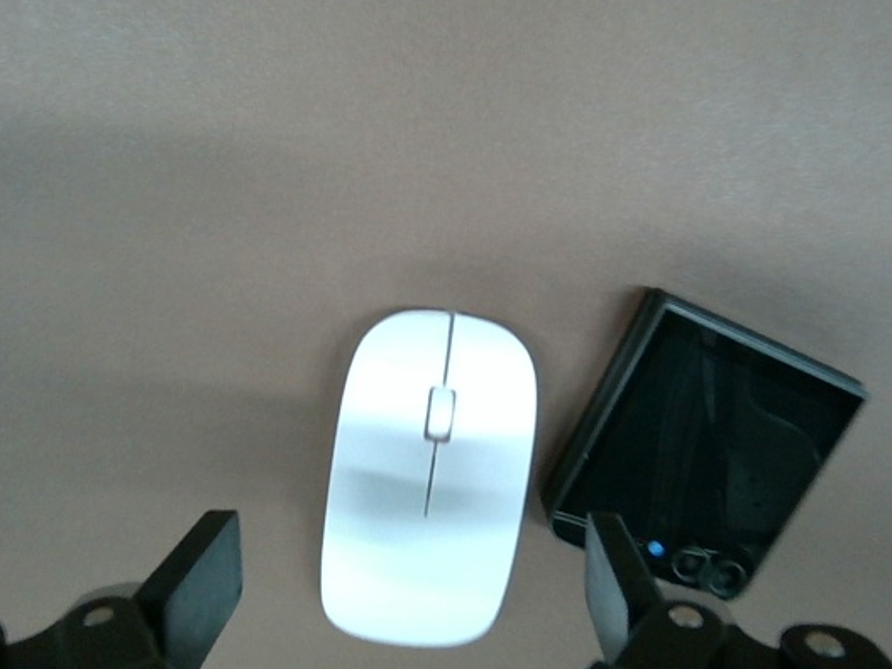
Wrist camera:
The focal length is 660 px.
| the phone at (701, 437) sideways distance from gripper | 83 mm right |
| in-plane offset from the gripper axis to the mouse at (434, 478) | 5 mm right, then 13 mm up |
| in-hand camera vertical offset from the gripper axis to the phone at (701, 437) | 22 mm up |
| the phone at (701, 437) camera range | 191 mm |
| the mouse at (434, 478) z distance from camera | 183 mm |
